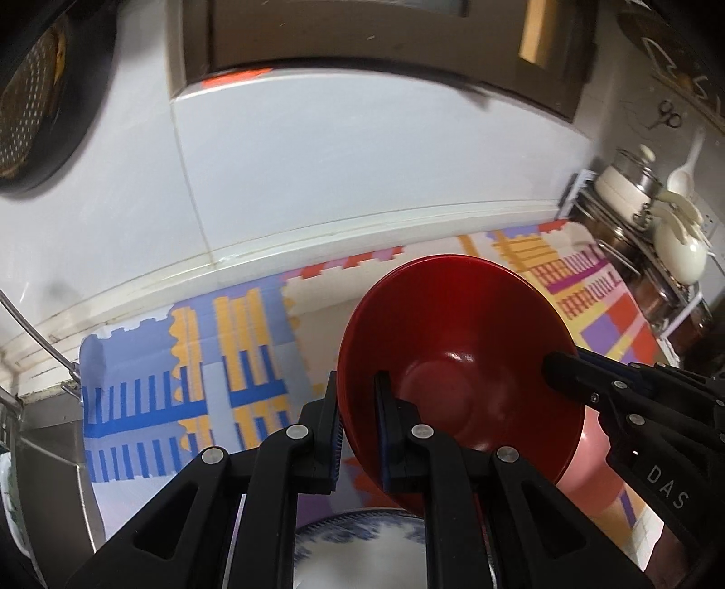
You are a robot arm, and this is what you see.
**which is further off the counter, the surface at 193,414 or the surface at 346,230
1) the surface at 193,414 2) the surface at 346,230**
2) the surface at 346,230

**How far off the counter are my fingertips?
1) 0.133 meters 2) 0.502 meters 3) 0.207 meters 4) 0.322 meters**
1) 0.133 meters

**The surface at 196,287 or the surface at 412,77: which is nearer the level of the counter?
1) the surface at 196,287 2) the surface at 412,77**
1) the surface at 196,287

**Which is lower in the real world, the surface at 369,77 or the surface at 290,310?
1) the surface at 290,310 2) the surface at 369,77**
1) the surface at 290,310

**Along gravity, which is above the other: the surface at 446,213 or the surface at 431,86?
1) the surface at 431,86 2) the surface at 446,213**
1) the surface at 431,86

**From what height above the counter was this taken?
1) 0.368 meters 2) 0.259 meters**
2) 0.259 meters

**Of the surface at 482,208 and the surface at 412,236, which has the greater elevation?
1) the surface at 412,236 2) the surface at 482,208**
2) the surface at 482,208

